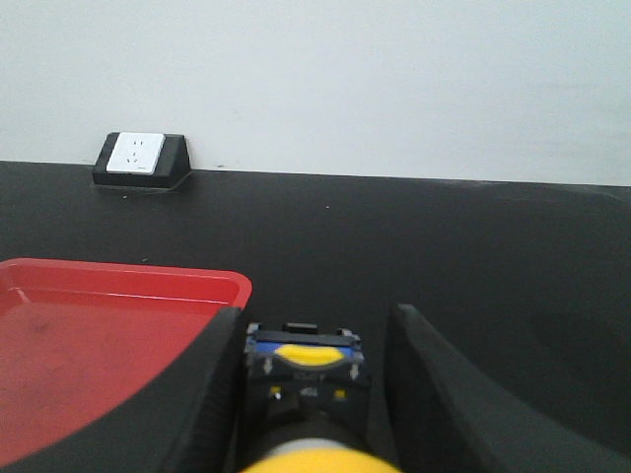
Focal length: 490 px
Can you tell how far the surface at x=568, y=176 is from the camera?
It's about 81.6 centimeters away.
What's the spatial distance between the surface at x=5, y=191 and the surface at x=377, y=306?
About 69.4 centimeters apart.
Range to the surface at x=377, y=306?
Estimated at 54.9 centimeters.
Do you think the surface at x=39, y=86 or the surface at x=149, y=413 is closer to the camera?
Closer: the surface at x=149, y=413
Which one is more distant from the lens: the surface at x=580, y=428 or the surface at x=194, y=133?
The surface at x=194, y=133, by depth.
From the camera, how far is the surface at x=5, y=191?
Roughly 85.2 centimeters from the viewpoint.
